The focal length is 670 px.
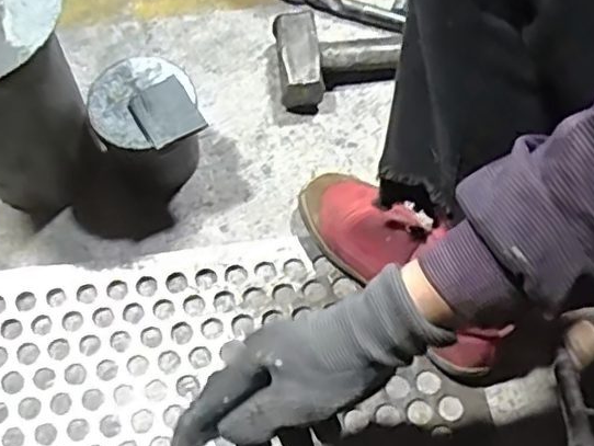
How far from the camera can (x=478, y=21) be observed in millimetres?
367

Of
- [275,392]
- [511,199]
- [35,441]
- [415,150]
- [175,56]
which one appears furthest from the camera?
[175,56]

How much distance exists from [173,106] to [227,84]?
131 mm

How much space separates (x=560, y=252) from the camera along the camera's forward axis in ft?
1.074

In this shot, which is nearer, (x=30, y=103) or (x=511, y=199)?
(x=511, y=199)

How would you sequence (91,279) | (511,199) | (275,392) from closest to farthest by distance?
(511,199) → (275,392) → (91,279)

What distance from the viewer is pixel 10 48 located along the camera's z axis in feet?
1.435

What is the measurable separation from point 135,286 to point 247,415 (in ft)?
0.771

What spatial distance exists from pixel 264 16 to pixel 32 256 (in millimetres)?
341

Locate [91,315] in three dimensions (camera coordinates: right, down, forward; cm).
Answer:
(-18.0, 8.1, 57.8)

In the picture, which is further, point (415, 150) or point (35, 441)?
point (35, 441)

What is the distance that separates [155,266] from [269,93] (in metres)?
0.216

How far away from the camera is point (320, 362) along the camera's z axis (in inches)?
14.56

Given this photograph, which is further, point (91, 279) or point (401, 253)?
point (91, 279)

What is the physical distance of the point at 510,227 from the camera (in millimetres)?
332

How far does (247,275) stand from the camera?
599 mm

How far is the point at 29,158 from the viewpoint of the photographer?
0.543m

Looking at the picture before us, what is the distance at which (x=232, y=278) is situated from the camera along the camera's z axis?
59.7 cm

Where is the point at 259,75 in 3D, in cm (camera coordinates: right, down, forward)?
(-3.9, -15.0, 69.4)

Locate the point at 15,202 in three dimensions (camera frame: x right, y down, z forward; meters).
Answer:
(-0.259, -0.019, 0.609)

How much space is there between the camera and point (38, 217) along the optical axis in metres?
0.613

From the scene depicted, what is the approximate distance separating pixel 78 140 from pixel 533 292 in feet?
1.306
